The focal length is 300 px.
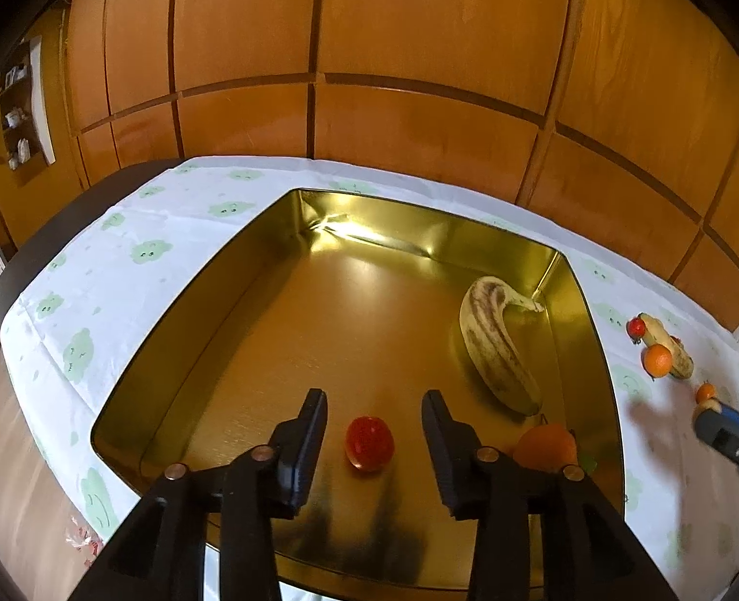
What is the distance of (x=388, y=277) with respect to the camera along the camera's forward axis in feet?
0.874

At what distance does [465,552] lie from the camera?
4.56 inches

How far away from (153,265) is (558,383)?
1.345 ft

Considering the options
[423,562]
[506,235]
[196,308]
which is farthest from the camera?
[506,235]

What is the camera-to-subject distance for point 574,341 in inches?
7.61

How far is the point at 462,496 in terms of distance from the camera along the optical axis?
0.063 metres

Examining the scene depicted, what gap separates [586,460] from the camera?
130mm

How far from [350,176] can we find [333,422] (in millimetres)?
371

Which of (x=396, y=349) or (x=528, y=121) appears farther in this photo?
(x=528, y=121)

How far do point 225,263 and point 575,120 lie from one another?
49.4 cm

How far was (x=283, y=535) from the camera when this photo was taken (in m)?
0.116

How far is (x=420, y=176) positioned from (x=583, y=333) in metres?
0.377

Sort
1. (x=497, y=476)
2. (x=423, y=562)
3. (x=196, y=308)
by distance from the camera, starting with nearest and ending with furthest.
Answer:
(x=497, y=476) < (x=423, y=562) < (x=196, y=308)

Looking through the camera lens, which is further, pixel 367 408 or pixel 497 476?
pixel 367 408

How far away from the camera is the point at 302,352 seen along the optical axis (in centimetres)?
20.3

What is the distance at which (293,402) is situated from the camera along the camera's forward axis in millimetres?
176

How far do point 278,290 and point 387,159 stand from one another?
0.338 m

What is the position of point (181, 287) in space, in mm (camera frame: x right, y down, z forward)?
(-180, -15, 244)

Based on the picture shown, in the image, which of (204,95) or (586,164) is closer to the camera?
(586,164)

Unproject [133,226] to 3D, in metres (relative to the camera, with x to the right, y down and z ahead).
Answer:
(-0.346, -0.115, 0.326)

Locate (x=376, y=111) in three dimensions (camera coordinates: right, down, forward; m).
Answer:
(0.011, -0.309, 0.413)

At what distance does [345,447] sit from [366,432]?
2.5 centimetres

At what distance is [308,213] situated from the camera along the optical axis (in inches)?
11.50
